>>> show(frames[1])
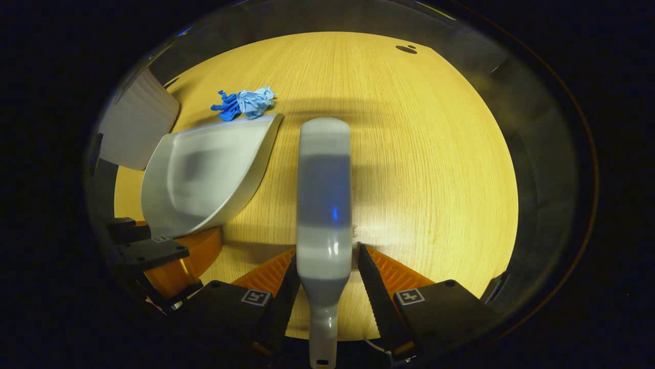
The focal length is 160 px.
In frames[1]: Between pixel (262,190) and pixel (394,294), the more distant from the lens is pixel (262,190).
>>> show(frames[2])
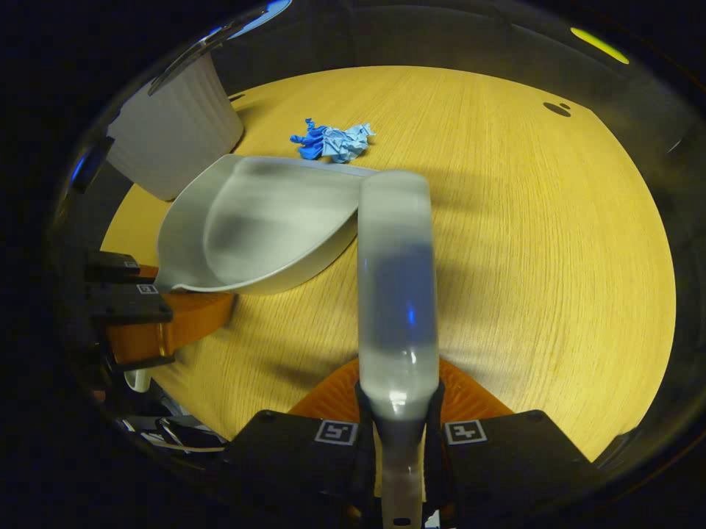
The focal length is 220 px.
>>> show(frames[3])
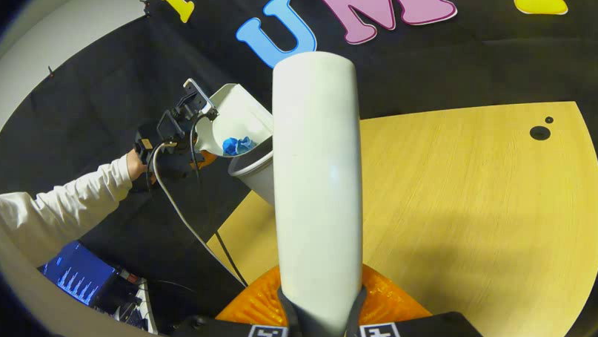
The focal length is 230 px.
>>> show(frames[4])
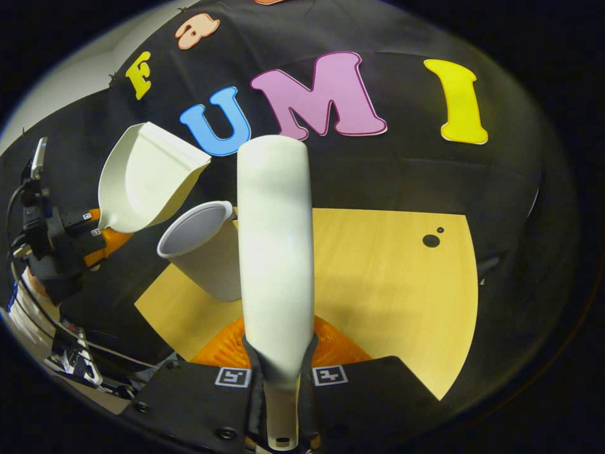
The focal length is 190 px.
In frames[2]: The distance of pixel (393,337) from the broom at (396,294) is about 2 cm.
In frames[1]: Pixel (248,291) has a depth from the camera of 6 cm.
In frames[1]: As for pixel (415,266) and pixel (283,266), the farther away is pixel (415,266).
